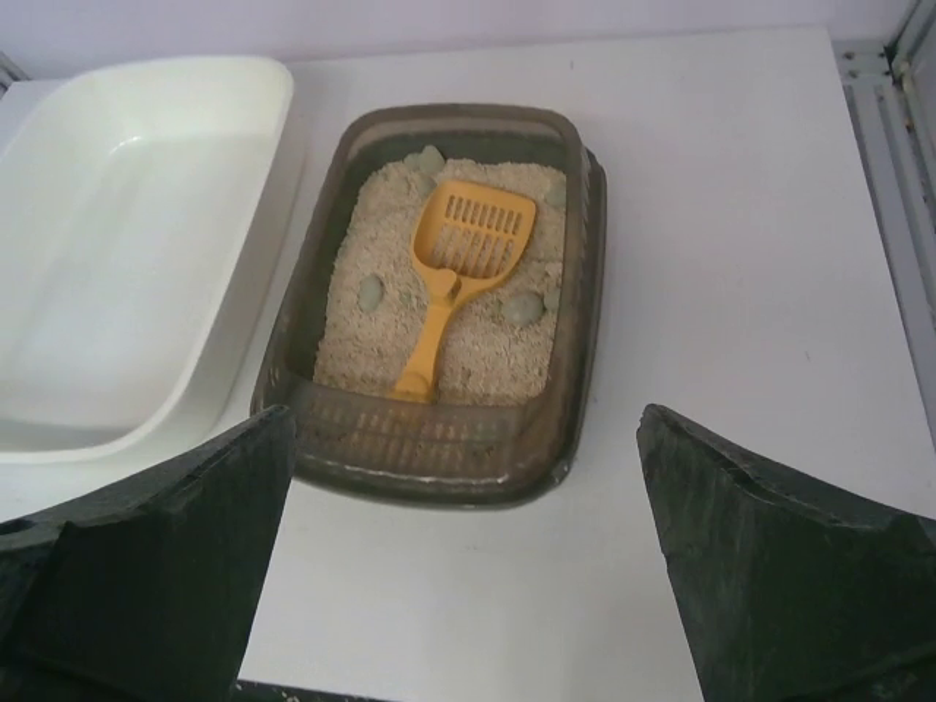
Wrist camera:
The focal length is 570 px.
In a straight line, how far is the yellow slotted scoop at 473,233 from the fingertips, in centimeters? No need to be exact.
42cm
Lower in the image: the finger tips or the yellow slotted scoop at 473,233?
the finger tips
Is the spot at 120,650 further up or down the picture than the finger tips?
down
